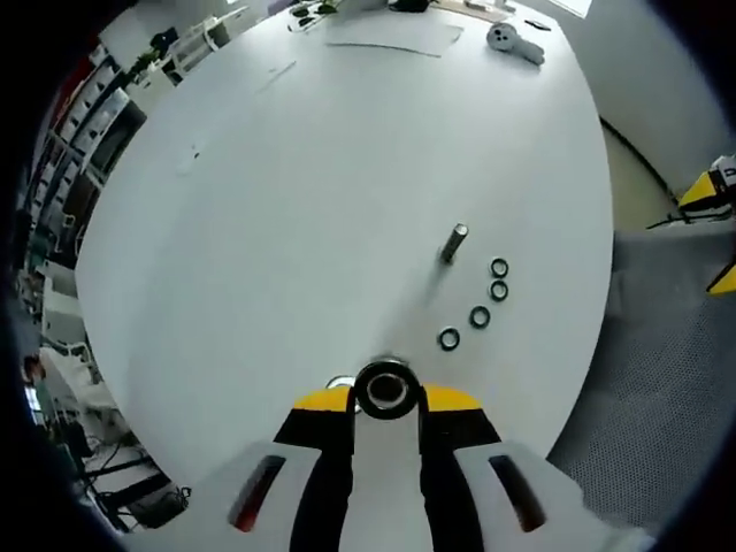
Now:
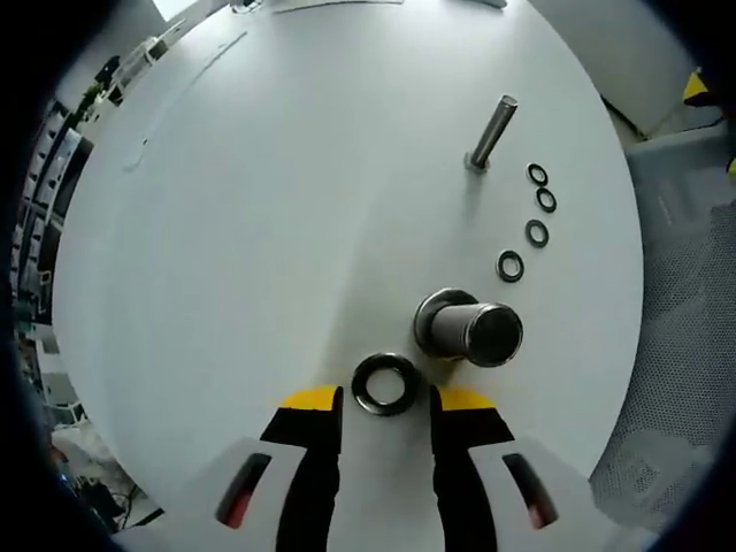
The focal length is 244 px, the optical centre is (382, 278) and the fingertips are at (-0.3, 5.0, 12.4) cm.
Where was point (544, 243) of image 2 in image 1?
[484, 325]
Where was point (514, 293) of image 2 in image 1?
[447, 359]
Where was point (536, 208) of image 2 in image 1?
[486, 297]
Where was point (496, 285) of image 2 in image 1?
[434, 350]
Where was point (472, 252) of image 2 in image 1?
[422, 325]
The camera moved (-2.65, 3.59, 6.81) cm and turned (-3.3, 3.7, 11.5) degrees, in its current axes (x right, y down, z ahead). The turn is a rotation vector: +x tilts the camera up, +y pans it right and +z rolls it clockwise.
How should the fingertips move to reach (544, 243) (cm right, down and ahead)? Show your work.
Match in image 1: (484, 325)
Lens distortion: too large to triangulate
Depth by eye ≈ 13.4 cm
Right of the camera ≈ 10.7 cm
Down from the camera ≈ -2.4 cm
From the fingertips = (right, down, depth) − fingertips = (10.7, -2.4, 13.4) − (-0.3, 5.0, 12.4) = (11.0, -7.4, 1.0) cm
Between the fingers? no
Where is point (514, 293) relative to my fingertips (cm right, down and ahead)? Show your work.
Match in image 1: (447, 359)
Lens distortion: too large to triangulate
Depth by eye ≈ 13.1 cm
Right of the camera ≈ 8.0 cm
Down from the camera ≈ 0.9 cm
From the fingertips = (right, down, depth) − fingertips = (8.0, 0.9, 13.1) − (-0.3, 5.0, 12.4) = (8.3, -4.1, 0.7) cm
Between the fingers? no
